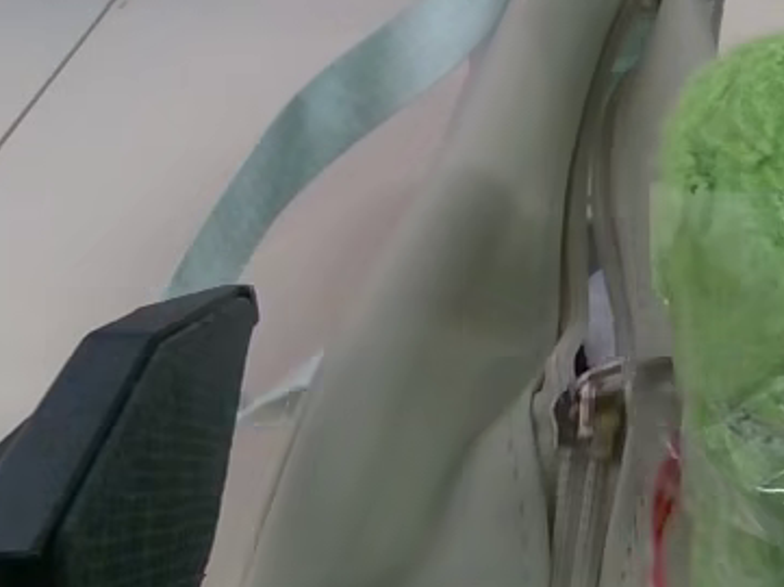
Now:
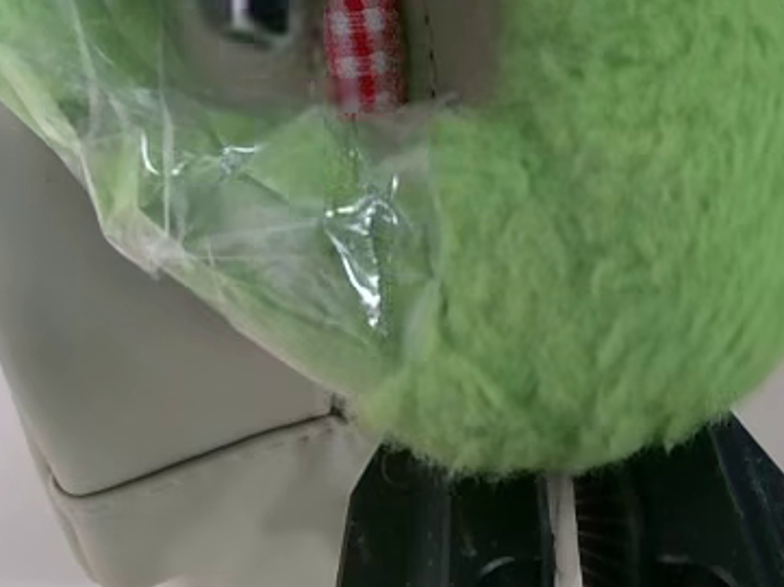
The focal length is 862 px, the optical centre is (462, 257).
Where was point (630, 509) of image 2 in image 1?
on the gripper
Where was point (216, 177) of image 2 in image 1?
out of view
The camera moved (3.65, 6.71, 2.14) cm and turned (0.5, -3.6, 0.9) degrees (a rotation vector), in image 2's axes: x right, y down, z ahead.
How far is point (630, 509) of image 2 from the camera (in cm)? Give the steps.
Same point in image 1: it moves with the camera, so can't triangulate
Estimated depth ~ 6.4 cm
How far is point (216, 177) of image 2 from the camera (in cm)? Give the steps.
Same point in image 1: out of view, so can't triangulate
Estimated depth ~ 6.5 cm
